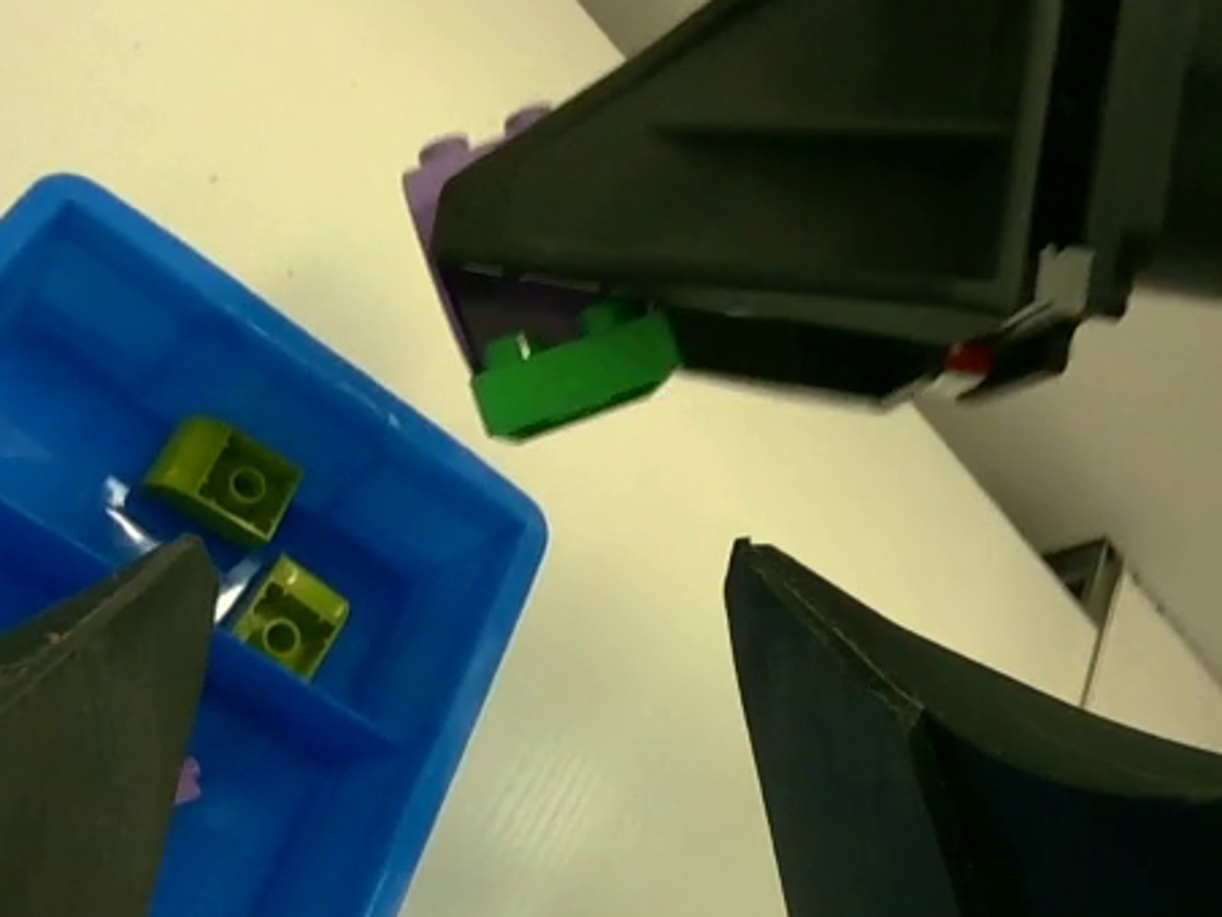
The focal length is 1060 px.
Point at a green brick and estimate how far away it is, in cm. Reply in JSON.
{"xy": [228, 482], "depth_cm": 37.6}
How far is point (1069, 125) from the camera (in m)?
0.157
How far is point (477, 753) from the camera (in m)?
0.418
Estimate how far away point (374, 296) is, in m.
0.470
